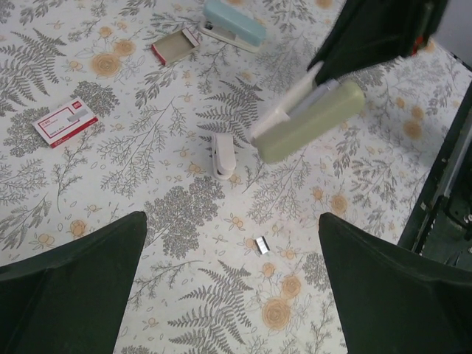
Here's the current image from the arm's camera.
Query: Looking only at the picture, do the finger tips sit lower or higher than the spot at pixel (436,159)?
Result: Lower.
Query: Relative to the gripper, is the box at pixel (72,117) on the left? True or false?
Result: True.
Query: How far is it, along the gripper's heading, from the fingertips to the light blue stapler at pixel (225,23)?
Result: 15.3 inches.
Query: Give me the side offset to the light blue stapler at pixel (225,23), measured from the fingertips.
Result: 0.6 inches left.
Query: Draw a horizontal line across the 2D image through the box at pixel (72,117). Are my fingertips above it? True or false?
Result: False.
